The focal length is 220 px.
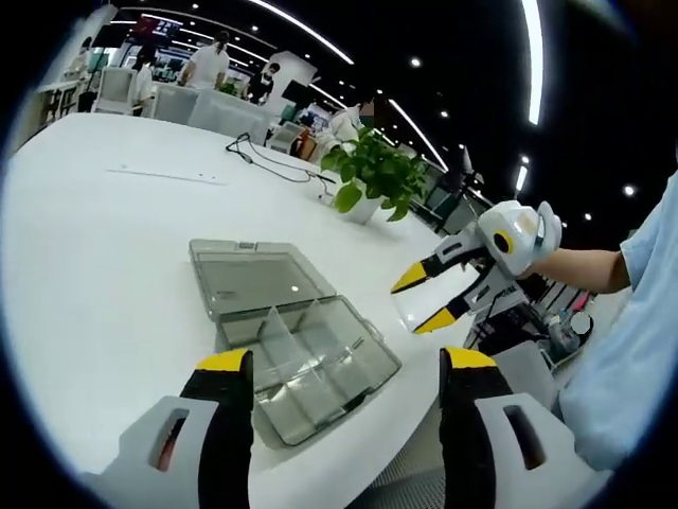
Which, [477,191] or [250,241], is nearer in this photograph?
[250,241]

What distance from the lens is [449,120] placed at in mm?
3724

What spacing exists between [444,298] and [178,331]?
641 mm

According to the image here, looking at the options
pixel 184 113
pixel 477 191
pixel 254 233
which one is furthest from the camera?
pixel 477 191

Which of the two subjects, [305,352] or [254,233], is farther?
[254,233]

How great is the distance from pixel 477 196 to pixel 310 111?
4542 millimetres

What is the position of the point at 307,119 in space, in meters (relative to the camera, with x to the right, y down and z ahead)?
(-0.851, -3.125, 4.512)

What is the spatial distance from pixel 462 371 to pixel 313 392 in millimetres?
159

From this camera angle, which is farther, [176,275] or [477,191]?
[477,191]

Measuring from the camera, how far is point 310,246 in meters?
0.432

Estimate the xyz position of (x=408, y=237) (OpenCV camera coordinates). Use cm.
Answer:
(29.8, -7.6, 100.8)

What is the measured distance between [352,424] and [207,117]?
3.835ft

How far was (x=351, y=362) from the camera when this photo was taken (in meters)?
0.247

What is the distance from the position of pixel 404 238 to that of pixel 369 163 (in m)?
0.416

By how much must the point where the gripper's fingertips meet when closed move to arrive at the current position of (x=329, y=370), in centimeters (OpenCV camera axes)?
(-1.9, 7.0, 10.6)

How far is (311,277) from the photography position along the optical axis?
298 millimetres

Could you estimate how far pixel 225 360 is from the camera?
88 mm

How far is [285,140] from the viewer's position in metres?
2.606

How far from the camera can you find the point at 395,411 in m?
0.210

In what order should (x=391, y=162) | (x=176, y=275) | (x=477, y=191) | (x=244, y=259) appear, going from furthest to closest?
(x=477, y=191), (x=391, y=162), (x=244, y=259), (x=176, y=275)

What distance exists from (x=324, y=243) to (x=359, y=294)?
146 mm

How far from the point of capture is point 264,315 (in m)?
0.196

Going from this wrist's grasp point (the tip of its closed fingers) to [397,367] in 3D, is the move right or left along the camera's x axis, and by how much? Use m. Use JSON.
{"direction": "right", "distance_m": 0.054}

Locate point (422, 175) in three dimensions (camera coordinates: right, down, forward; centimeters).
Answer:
(24.9, -24.8, 65.5)

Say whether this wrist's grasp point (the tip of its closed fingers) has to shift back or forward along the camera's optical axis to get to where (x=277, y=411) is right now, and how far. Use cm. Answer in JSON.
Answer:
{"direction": "forward", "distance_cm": 3.6}

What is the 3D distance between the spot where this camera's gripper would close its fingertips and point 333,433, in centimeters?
11.7

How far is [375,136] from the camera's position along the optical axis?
2.133ft
